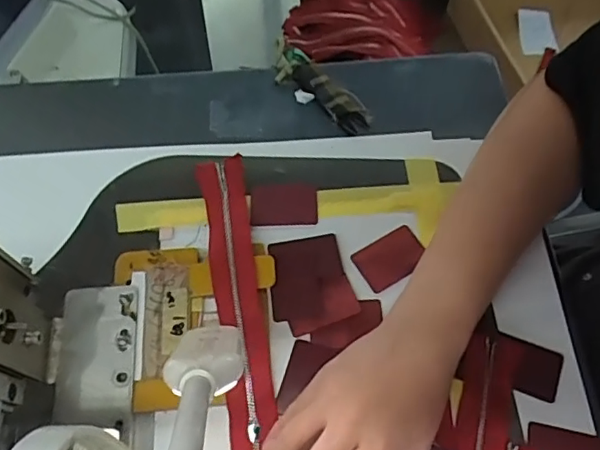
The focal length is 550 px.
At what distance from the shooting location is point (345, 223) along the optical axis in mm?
424

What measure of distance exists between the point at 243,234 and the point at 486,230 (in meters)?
0.174

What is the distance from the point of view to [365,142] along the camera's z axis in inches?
18.07

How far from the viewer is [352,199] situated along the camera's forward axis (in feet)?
1.432

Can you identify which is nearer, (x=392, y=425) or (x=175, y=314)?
(x=392, y=425)

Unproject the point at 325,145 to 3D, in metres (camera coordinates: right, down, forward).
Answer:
(0.021, -0.066, 0.456)

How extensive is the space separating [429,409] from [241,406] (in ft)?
0.403

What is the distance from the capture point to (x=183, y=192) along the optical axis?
441 mm

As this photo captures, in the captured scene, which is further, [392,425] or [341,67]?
[341,67]

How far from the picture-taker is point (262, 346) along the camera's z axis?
14.92 inches

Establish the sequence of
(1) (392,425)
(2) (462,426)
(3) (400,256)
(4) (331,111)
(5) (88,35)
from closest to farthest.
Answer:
1. (1) (392,425)
2. (2) (462,426)
3. (3) (400,256)
4. (4) (331,111)
5. (5) (88,35)

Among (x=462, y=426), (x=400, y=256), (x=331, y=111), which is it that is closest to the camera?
(x=462, y=426)

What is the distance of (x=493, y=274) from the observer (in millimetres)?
358

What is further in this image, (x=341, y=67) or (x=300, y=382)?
(x=341, y=67)

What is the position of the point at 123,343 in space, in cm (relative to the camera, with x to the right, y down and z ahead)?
(-12.1, 8.1, 37.7)

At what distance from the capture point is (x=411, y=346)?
0.339 meters

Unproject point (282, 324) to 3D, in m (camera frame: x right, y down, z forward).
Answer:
(-0.012, 0.070, 0.388)

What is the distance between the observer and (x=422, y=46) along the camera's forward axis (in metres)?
0.884

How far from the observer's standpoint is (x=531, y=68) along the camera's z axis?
0.813 meters

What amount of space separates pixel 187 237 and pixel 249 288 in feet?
0.229

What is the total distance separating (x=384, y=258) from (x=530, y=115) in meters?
0.142

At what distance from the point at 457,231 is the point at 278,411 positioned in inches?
6.69

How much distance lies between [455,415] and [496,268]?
0.101 m
